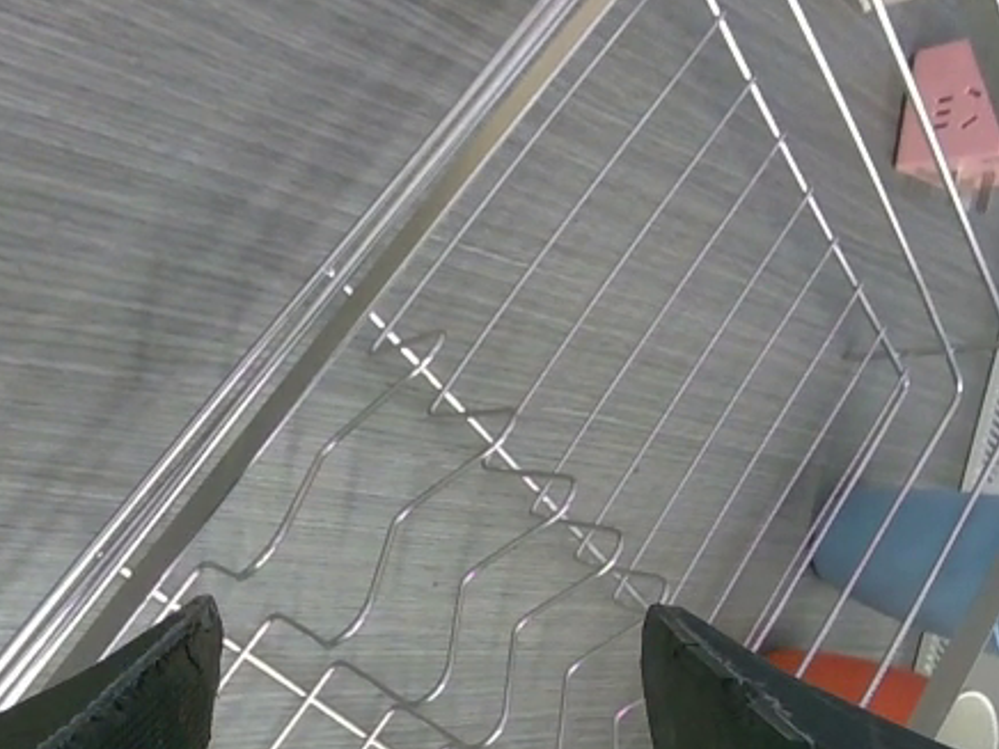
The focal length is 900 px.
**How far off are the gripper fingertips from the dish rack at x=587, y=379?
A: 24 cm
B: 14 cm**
A

